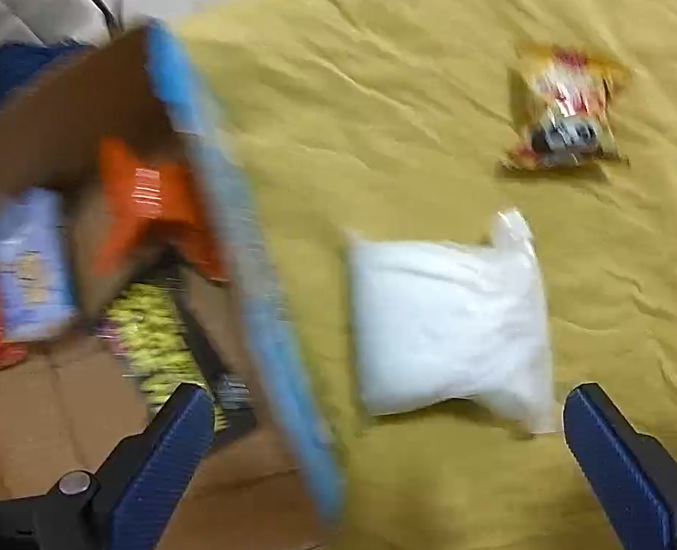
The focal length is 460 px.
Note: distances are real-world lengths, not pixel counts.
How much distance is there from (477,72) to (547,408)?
212mm

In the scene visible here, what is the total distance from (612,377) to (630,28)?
0.833 ft

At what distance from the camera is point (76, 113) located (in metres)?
0.205

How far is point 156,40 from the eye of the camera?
17.4 cm

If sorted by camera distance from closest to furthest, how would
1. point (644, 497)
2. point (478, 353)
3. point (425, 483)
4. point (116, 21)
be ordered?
point (644, 497) → point (478, 353) → point (425, 483) → point (116, 21)

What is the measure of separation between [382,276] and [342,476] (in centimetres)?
12.4

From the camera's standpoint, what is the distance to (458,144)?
265 mm

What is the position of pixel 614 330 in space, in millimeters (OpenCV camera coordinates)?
(170, 37, 245)

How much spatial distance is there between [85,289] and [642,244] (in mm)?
376

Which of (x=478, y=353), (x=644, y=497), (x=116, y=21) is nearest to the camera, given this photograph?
(x=644, y=497)

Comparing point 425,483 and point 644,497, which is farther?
point 425,483

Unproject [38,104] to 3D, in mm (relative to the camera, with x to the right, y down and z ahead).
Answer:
(-156, -83, 183)

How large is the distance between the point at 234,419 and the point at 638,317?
0.857 feet

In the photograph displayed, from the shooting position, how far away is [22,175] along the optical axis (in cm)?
23.0

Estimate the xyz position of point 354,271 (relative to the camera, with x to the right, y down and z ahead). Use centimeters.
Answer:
(0.9, -0.2, 25.9)

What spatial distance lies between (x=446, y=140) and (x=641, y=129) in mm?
140

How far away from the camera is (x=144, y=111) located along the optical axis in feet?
0.758

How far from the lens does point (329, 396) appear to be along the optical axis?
261mm

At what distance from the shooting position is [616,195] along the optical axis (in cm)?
24.9

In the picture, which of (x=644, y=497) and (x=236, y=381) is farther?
(x=236, y=381)

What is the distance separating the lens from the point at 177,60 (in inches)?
6.99

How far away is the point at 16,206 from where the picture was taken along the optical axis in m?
0.253

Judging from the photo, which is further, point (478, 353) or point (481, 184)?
point (481, 184)
